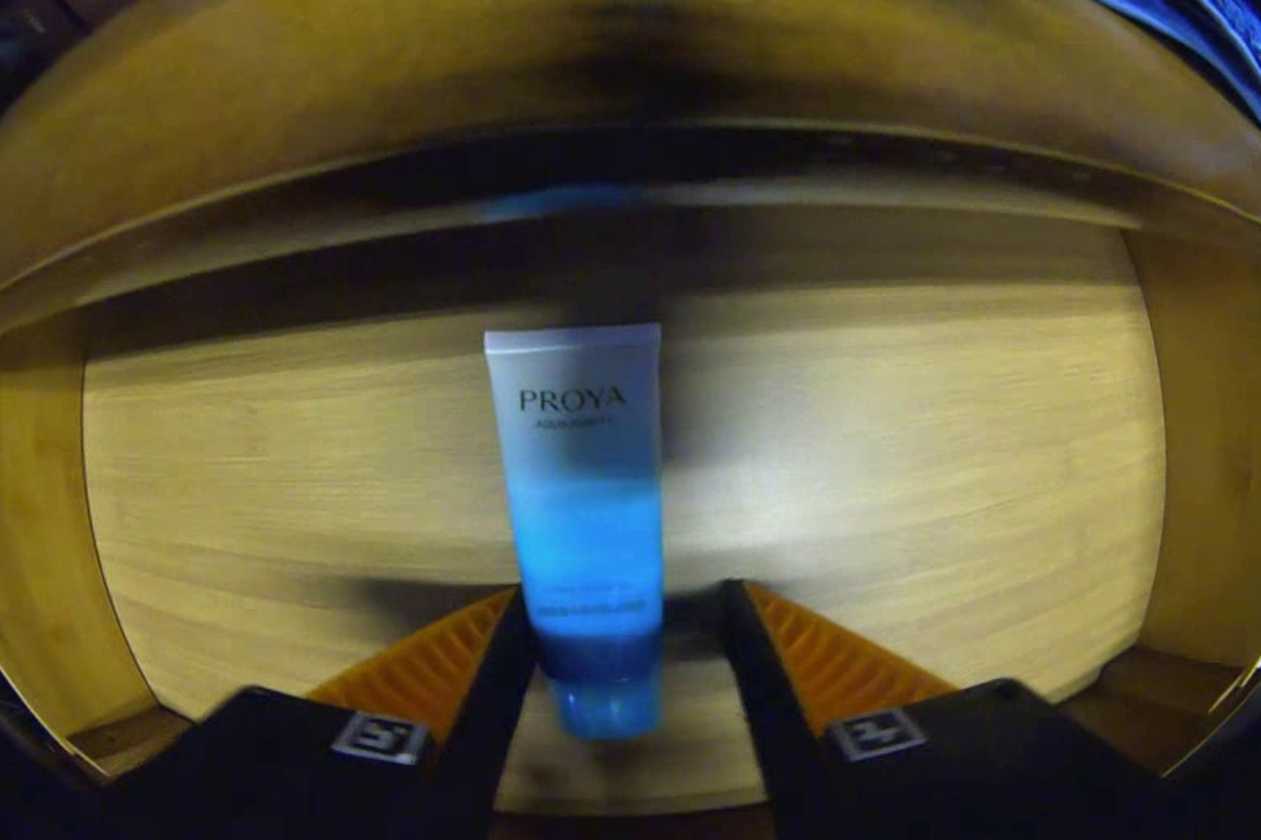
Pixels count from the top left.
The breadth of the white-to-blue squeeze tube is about 3.3 centimeters.
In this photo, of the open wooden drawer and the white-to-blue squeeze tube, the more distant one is the open wooden drawer.
